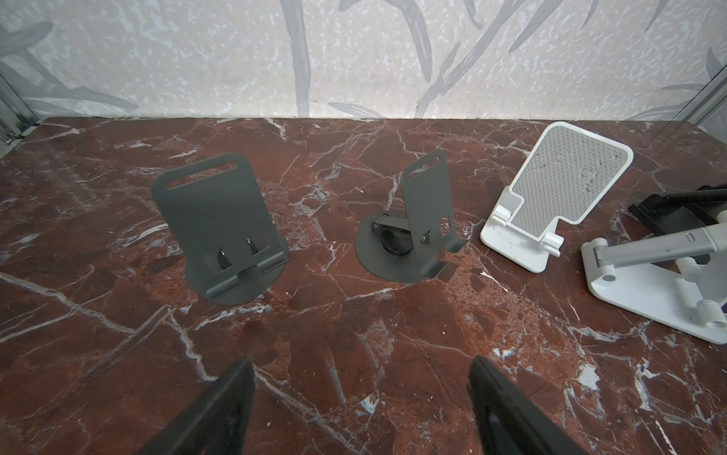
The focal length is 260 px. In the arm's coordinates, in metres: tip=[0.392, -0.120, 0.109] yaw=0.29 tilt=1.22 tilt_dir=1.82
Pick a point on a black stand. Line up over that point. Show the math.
Black stand: pixel (216, 214)
Going straight down, the gripper lands at: (347, 417)
Error right in the image ~ -0.096 m
Error up in the image ~ 0.094 m
Image right, in the arm's axes = (cos(yaw), sin(yaw)) = (cos(0.29), sin(0.29)) = (0.958, 0.286)
Image up, in the arm's axes = (-sin(yaw), cos(yaw)) = (-0.286, 0.958)
Move = error right * image right + error up * image up = -0.096 * (0.958, 0.286) + 0.094 * (-0.286, 0.958) = (-0.119, 0.063) m
Goal = tip + move = (0.392, -0.120) + (-0.119, 0.063) = (0.273, -0.057) m
Distance to move = sqrt((-0.119)**2 + 0.063**2) = 0.135 m
Already lined up (within 0.02 m)? 0.135 >= 0.02, so no
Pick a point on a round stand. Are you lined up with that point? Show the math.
Round stand: pixel (395, 269)
Going straight down, the gripper lands at: (347, 417)
Error right in the image ~ 0.041 m
Error up in the image ~ 0.108 m
Image right, in the arm's axes = (cos(yaw), sin(yaw)) = (cos(0.29), sin(0.29)) = (0.958, 0.286)
Image up, in the arm's axes = (-sin(yaw), cos(yaw)) = (-0.286, 0.958)
Move = error right * image right + error up * image up = 0.041 * (0.958, 0.286) + 0.108 * (-0.286, 0.958) = (0.008, 0.115) m
Goal = tip + move = (0.392, -0.120) + (0.008, 0.115) = (0.400, -0.005) m
Distance to move = sqrt(0.008**2 + 0.115**2) = 0.115 m
Lined up (within 0.02 m)? 0.115 >= 0.02, so no
